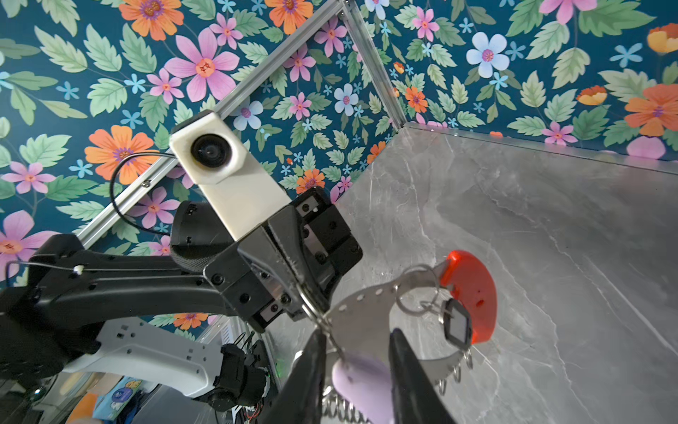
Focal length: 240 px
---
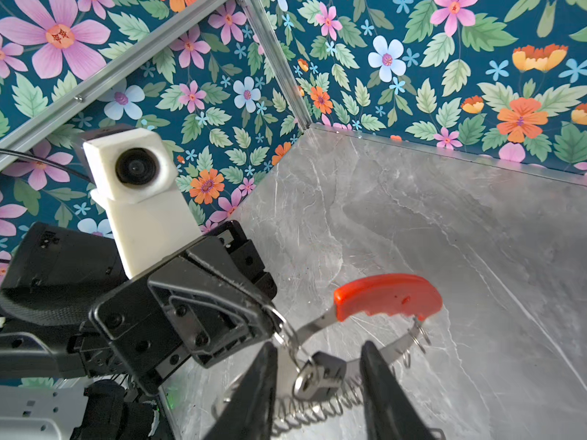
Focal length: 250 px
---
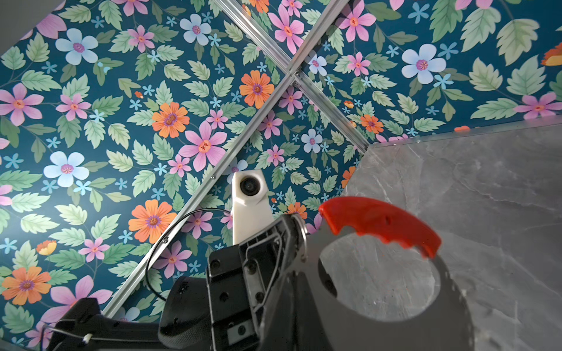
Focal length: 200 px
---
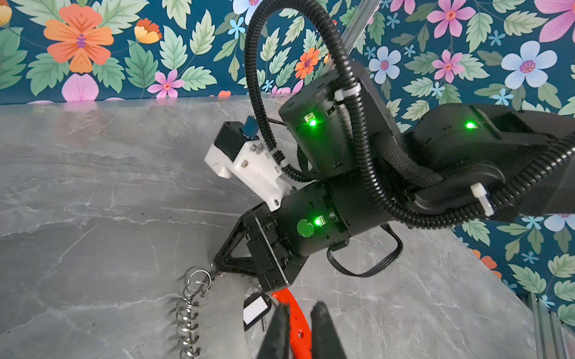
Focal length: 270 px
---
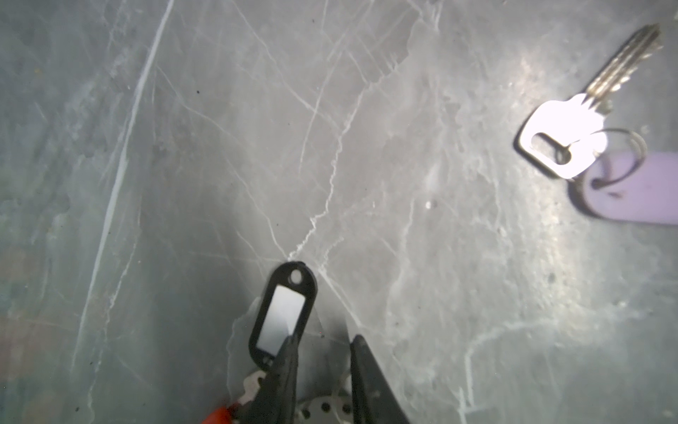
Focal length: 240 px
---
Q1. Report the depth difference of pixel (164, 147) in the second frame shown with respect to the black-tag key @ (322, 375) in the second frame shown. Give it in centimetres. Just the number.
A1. 4.0

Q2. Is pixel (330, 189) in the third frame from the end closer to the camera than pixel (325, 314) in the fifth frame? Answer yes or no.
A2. no

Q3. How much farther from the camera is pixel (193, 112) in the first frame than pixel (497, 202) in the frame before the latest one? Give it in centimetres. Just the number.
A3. 41.2

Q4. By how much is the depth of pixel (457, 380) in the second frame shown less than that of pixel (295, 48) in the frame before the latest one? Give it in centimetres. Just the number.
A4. 31.9

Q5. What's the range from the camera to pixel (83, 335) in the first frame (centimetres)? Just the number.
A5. 28.2

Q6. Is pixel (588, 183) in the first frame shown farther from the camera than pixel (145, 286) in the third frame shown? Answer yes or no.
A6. no

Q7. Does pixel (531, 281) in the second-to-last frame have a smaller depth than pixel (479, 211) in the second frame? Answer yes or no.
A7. no

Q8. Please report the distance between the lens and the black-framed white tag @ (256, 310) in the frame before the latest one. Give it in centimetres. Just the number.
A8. 31.1

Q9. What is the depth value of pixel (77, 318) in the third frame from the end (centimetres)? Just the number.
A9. 23.2

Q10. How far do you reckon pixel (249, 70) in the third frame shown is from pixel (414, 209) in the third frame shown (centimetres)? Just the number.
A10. 63.1

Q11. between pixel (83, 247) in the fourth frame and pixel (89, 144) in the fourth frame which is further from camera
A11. pixel (89, 144) in the fourth frame

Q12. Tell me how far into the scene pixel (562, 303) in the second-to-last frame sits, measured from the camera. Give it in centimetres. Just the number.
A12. 58.8

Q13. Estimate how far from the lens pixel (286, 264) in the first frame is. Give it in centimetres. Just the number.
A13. 12.6

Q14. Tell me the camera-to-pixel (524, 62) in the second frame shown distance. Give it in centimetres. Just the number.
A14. 33.6

